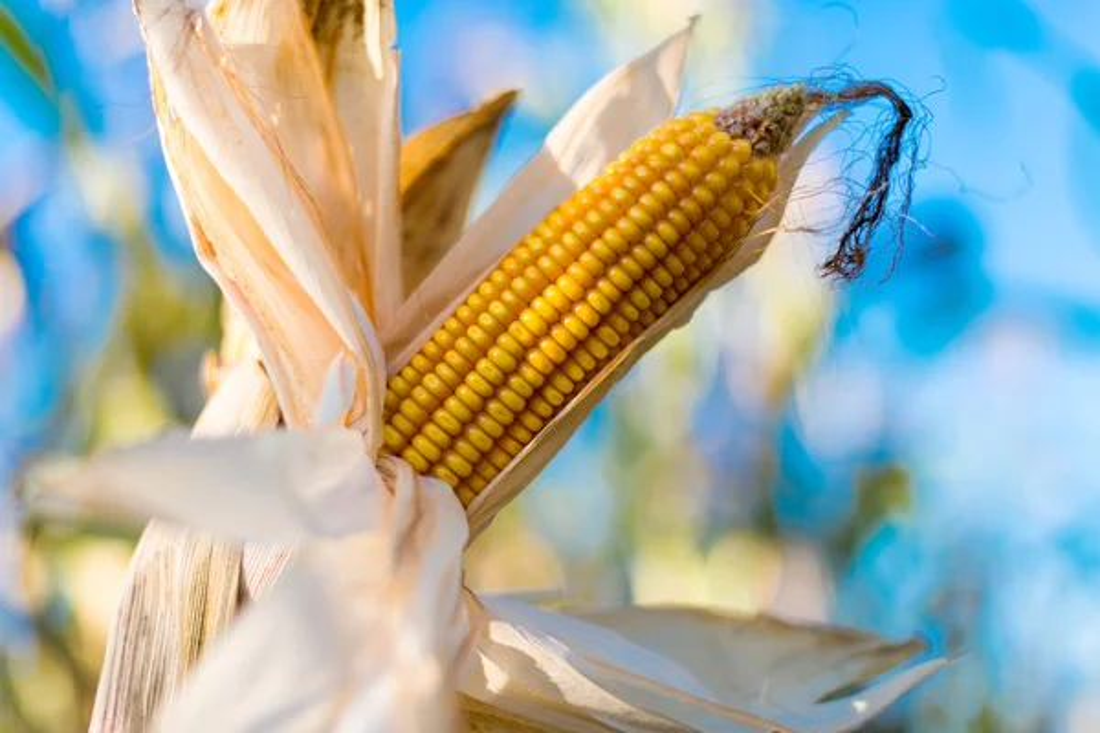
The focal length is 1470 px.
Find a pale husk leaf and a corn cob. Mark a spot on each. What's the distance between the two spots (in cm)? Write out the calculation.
Pale husk leaf: at (644, 343), depth: about 46.6 cm
Corn cob: at (583, 288), depth: about 43.2 cm
Difference in the image plane: about 2.5 cm
Depth difference = 46.6 - 43.2 = 3.4 cm
Straight-line distance = sqrt(difference in the image plane^2 + depth difference^2) = sqrt(2.5^2 + 3.4^2) = 4.2 cm
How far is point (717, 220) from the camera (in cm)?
44.4
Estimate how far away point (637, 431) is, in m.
0.585
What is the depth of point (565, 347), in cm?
43.1
